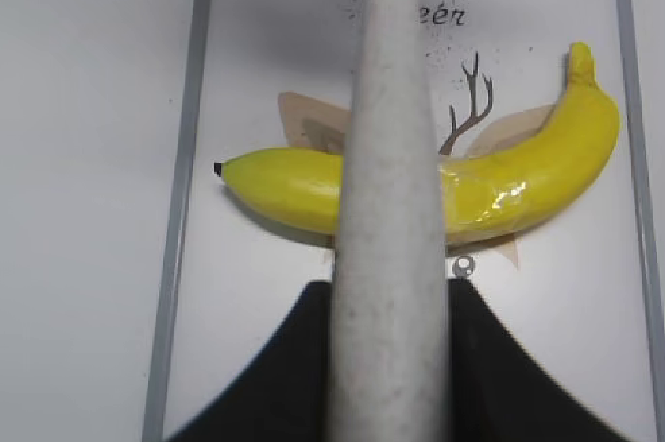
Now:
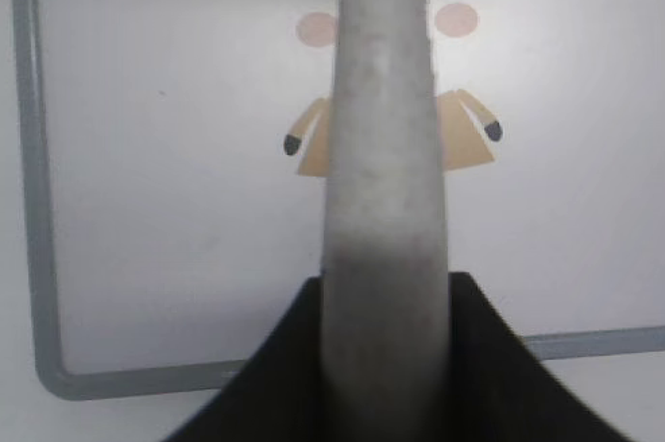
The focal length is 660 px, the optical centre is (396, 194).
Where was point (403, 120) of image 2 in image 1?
moved
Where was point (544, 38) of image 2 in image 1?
[529, 322]
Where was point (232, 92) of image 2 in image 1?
hidden
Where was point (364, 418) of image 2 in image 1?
moved
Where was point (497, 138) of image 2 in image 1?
hidden
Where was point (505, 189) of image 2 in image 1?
hidden
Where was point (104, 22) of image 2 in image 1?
[225, 281]
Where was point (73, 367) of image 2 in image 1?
out of view
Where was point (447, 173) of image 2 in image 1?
hidden
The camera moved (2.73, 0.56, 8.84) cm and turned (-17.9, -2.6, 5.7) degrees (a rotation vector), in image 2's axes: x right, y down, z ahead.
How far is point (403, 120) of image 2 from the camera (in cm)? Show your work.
Same point in image 1: it moved, so can't triangulate
Depth ≈ 9.1 cm
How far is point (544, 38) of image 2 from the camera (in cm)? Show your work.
Same point in image 1: (529, 322)
Lens distortion: small
With the camera's turn undone = (529, 322) rotated by (17.9, 2.6, -5.7) degrees = (561, 99)
Disparity in y = 99 − 38 = 61 px
Pixels from centre = 99 − 194 = -95 px
Depth = (focal length × move down − pixels from centre × move ahead) / disparity = (660 × 0.56 − (-95) × 8.84) / 61 = (369.6 − (-839.8)) / 61 = 1209.4 / 61 = 19.8 cm
